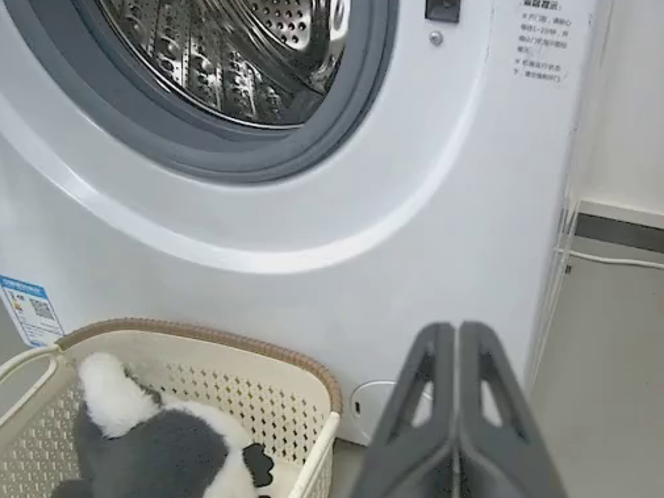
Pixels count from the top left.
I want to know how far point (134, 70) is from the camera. approximately 62.4cm
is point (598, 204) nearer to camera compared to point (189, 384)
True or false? false
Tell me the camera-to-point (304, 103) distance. approximately 53.3cm
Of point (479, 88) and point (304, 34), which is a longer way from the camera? point (304, 34)
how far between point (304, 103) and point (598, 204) approximately 61.5cm
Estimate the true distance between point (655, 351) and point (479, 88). approximately 56.9cm
